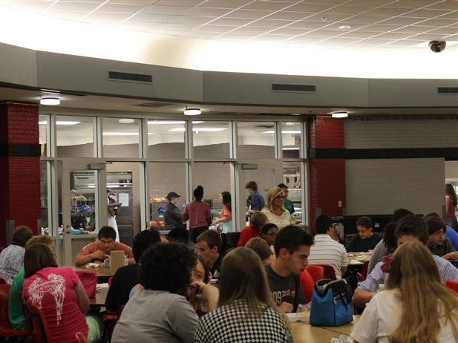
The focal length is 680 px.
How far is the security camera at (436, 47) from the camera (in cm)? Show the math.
Opposite edges: (428, 45), (446, 45)
True span ≈ 31.7 cm
Apparent span = 446 - 428 = 18 px
Depth = focal length * true span / apparent span = 680 * 31.7 / 18 = 1197.6 cm
